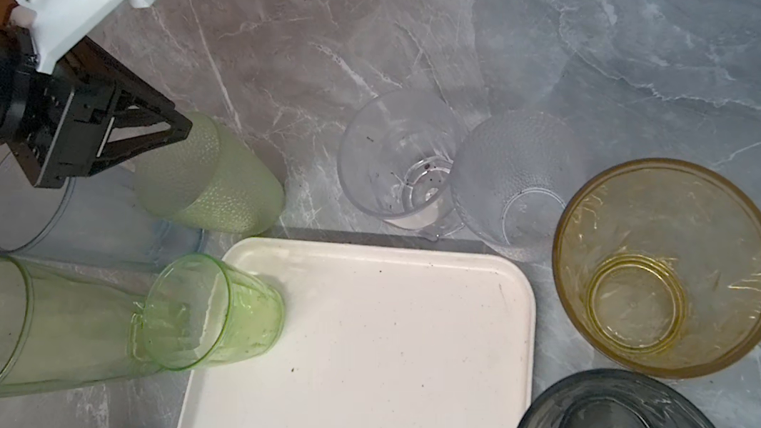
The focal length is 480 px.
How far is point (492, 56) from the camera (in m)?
0.412
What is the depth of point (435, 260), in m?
0.363
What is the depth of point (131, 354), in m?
0.369
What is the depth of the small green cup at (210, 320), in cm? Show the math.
True size ≈ 7.2 cm
Endpoints: (189, 368), (234, 268)
Size in the image = √((234 − 189)² + (368 − 268)²) = 110 px
Depth = focal length × true size / size in the image = 480 × 7.2 / 110 = 31.4 cm
